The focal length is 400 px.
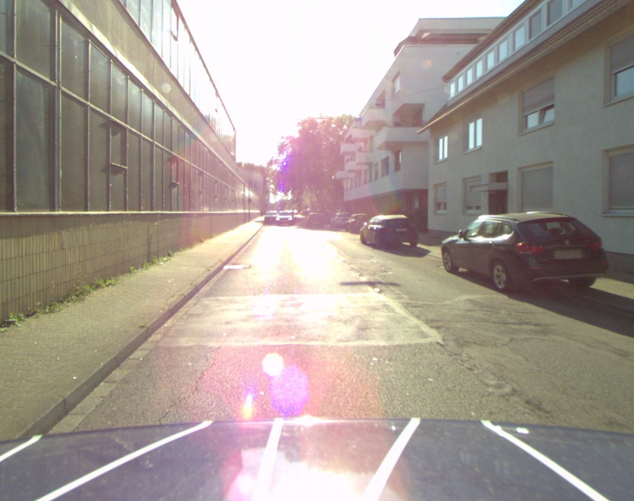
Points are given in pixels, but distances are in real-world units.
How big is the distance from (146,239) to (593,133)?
1183cm

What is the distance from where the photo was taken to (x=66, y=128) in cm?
598

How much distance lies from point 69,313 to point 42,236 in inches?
51.9

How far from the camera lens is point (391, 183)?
106 feet

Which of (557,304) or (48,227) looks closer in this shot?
(48,227)

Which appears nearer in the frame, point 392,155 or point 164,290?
point 164,290

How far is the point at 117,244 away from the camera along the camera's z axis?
8.03 m

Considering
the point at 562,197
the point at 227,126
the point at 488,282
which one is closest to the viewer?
the point at 488,282

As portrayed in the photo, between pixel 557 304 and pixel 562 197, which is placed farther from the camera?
pixel 562 197

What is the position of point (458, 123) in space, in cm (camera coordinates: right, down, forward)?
(664, -613, 1951)

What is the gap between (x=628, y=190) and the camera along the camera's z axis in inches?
397

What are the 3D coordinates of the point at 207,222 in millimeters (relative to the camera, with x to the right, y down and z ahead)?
(-5372, -1364, 19027)

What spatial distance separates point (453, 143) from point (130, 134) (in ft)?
52.2

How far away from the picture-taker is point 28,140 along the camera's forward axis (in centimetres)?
505

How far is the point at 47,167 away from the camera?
220 inches

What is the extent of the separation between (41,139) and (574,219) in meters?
12.7

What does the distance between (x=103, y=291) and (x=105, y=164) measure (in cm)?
247

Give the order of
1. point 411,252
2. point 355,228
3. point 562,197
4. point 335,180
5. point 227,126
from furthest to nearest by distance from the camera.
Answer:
point 335,180 → point 355,228 → point 227,126 → point 411,252 → point 562,197

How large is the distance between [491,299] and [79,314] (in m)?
7.79

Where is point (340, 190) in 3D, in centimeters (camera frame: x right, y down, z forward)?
(358, -1021, 6722)

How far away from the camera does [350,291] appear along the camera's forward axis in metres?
10.1

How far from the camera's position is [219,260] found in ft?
42.4

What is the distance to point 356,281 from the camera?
11.5m
